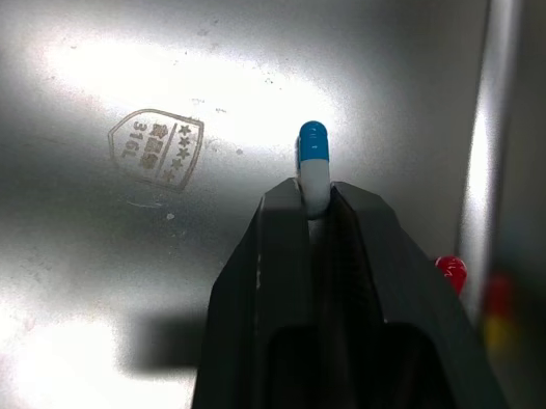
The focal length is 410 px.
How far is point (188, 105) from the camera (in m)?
0.11
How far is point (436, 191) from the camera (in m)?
0.11
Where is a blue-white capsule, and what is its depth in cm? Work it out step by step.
Position in the image: (312, 137)
Opposite edges: (314, 121), (314, 218)
Span in pixels = 218 - 121 = 97 px
Actual span ≈ 2.4 cm
Depth = focal length * actual span / span in pixels = 410 * 2.4 / 97 = 10.1 cm
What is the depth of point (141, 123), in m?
0.11
